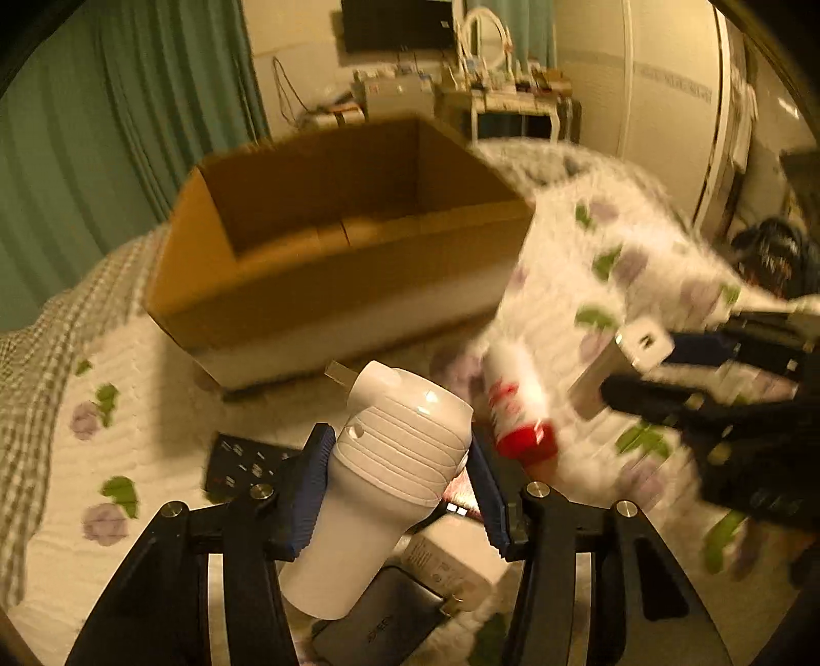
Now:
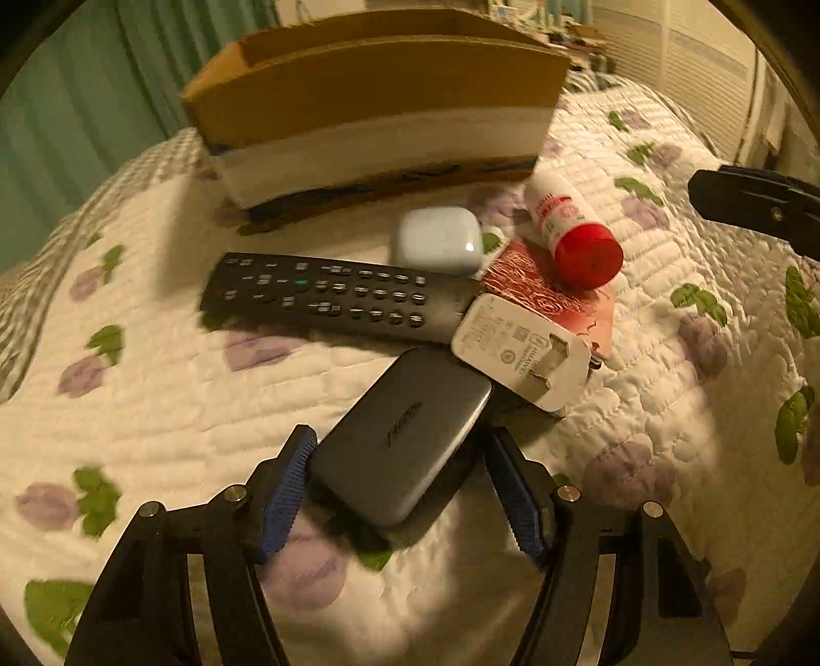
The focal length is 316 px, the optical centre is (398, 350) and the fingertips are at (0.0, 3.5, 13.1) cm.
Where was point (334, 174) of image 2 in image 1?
[305, 361]
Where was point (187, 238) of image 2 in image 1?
[175, 400]
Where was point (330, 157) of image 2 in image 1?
[300, 350]
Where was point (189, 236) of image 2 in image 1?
[177, 398]
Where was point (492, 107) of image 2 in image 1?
[453, 277]
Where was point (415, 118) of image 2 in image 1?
[380, 304]
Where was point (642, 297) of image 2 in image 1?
[587, 450]
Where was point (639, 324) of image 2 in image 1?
[581, 476]
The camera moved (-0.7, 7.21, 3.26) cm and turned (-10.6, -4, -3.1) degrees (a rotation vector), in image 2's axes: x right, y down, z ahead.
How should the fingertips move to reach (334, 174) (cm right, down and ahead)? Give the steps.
Same point in image 1: (305, 361)
Lens distortion: too large to triangulate
Depth ≈ 16.2 cm
Right of the camera ≈ -3.8 cm
Down from the camera ≈ -10.4 cm
From the fingertips = (right, down, depth) - fingertips = (-3.8, -10.4, 16.2) - (0.0, 3.5, 13.1) = (-3.8, -13.9, 3.1) cm
Between the fingers? no
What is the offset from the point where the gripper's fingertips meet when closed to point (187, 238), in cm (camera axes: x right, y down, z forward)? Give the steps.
Same point in image 1: (175, 400)
Lens distortion: too large to triangulate
Depth ≈ 18.5 cm
Right of the camera ≈ -15.7 cm
Down from the camera ≈ -8.3 cm
From the fingertips = (right, down, depth) - fingertips = (-15.7, -8.3, 18.5) - (0.0, 3.5, 13.1) = (-15.7, -11.8, 5.4) cm
Between the fingers? no
